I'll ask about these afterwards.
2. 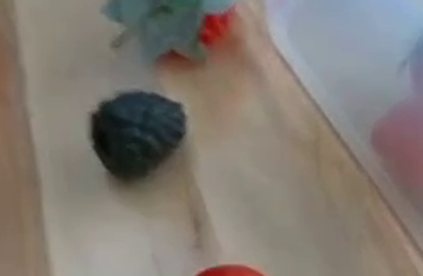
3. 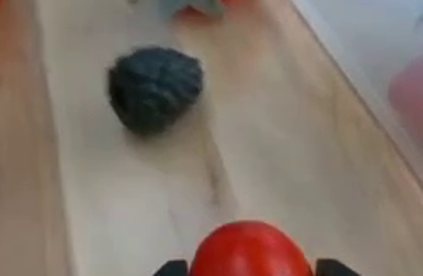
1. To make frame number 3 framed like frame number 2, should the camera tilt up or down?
Up.
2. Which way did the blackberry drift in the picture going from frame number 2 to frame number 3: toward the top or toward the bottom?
Toward the top.
